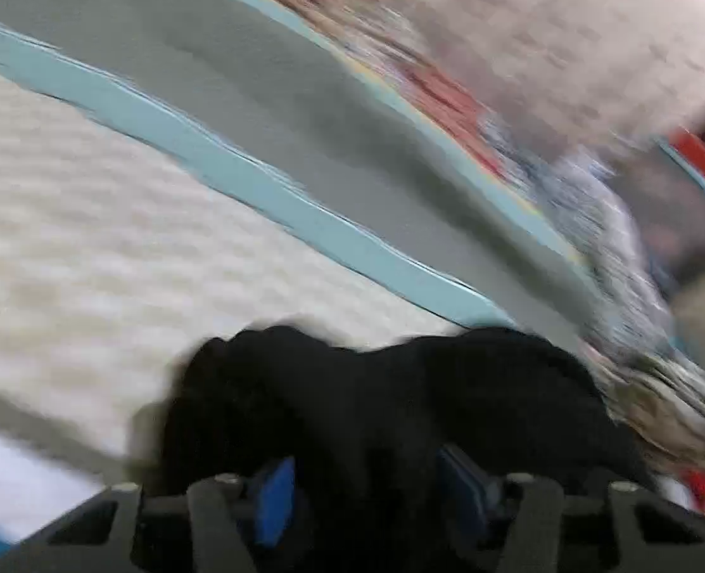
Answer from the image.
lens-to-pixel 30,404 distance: 172 millimeters.
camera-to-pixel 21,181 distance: 249 millimeters.
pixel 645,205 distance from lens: 1223 millimeters.
